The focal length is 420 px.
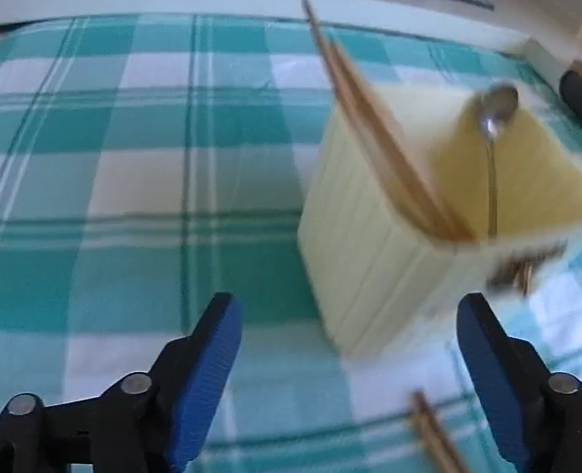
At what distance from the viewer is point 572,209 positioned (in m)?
0.226

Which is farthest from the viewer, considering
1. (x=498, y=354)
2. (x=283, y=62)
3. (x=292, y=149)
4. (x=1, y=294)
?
(x=283, y=62)

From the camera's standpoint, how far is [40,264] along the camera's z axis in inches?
10.29

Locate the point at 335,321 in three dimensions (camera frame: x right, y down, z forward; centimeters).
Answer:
(2.6, 5.2, 25.4)

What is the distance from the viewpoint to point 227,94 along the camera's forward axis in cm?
41.6

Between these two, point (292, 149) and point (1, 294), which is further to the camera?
point (292, 149)

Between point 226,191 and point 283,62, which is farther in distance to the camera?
point 283,62

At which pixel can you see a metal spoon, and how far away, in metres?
(493, 145), 0.277 metres

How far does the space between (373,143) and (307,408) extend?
0.159m

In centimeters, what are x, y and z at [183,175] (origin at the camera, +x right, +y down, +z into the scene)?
(-9.0, -4.9, 33.6)

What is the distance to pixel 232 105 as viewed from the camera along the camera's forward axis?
1.330 ft

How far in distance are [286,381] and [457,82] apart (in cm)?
47.5

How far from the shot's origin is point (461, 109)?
0.862ft

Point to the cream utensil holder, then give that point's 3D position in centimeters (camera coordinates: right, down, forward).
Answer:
(384,233), at (4.1, -0.1, 18.1)

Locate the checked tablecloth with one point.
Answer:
[78,151]

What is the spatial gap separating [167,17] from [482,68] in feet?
1.574

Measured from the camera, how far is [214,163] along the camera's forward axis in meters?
0.351

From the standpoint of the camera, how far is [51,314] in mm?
243

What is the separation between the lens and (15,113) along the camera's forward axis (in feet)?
1.147

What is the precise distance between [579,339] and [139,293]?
1.139 ft
